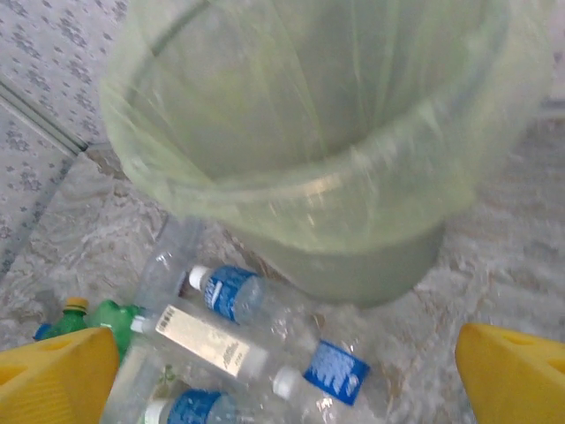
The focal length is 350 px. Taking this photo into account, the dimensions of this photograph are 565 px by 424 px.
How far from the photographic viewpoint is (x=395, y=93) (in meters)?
0.358

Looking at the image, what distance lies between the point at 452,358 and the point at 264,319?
197mm

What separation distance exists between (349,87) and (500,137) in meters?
0.259

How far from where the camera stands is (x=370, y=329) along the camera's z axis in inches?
15.19

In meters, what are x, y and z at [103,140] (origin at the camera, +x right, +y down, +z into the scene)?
(-0.415, -0.167, 0.789)

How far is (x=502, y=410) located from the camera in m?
0.076

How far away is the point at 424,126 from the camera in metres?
0.147

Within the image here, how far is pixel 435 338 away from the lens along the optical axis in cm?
35.9

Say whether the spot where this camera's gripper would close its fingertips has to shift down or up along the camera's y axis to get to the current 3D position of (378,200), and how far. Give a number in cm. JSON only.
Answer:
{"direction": "up", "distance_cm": 4.1}

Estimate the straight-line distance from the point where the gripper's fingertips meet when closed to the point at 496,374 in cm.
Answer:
5.0

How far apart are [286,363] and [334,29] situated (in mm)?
364

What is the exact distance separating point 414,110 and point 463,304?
290mm

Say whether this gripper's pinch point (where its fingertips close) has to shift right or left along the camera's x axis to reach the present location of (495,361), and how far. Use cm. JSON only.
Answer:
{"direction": "right", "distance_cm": 4.7}

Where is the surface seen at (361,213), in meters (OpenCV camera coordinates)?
(0.036, 0.000, 0.159)

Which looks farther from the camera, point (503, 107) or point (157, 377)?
point (157, 377)

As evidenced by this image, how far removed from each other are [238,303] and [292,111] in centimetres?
23.1

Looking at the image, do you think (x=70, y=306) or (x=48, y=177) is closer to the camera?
(x=70, y=306)

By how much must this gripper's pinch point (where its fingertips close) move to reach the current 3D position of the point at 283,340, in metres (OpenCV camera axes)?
(-0.001, 0.105, 0.285)

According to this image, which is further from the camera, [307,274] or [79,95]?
[79,95]

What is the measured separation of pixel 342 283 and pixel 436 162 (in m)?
0.185

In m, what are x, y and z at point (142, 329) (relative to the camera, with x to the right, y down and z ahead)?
(-0.175, 0.145, 0.425)

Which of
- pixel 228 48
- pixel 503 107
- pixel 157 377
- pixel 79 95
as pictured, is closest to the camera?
pixel 503 107

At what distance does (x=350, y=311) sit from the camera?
1.308 ft

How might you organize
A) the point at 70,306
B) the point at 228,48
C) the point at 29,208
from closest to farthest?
the point at 228,48
the point at 70,306
the point at 29,208

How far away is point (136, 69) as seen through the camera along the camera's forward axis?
26.5 cm

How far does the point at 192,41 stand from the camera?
312 mm

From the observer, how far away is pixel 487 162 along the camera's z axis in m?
0.158
